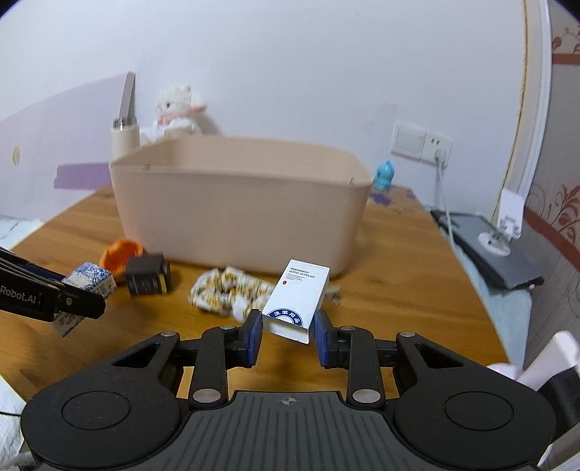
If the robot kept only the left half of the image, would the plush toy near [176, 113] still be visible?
Yes
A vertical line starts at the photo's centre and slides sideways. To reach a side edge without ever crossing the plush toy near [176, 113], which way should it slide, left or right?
Right
